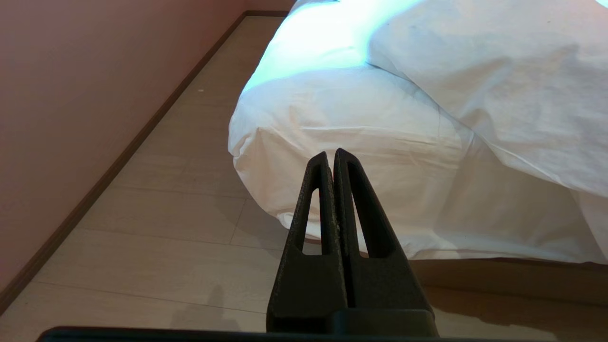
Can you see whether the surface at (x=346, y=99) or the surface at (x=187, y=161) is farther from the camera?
the surface at (x=187, y=161)
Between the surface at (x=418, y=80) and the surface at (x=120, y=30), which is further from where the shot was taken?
the surface at (x=120, y=30)
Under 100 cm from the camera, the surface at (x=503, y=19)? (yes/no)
yes
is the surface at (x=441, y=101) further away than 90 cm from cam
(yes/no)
no
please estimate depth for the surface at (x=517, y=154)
41.2 cm
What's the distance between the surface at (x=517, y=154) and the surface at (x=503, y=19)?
19.3 cm
